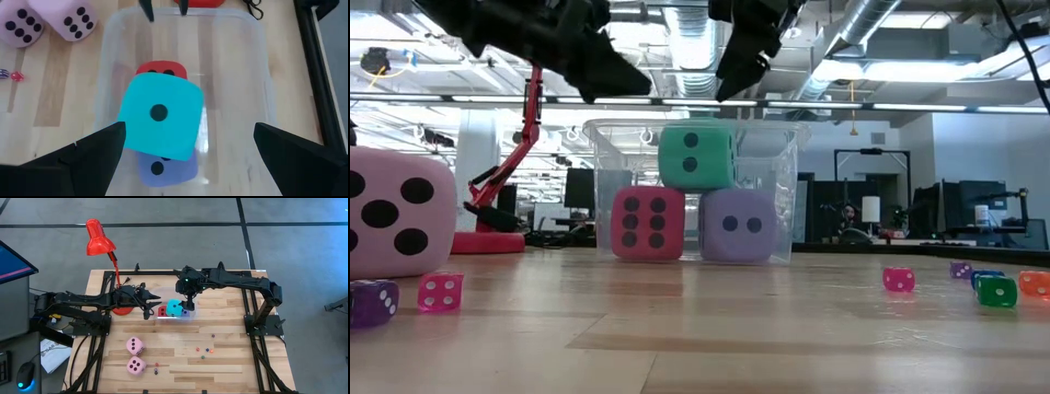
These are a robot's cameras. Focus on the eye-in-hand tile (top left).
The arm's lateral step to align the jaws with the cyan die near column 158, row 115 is 27 millimeters to the left.
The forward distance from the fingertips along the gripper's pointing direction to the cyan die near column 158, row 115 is 58 millimeters.
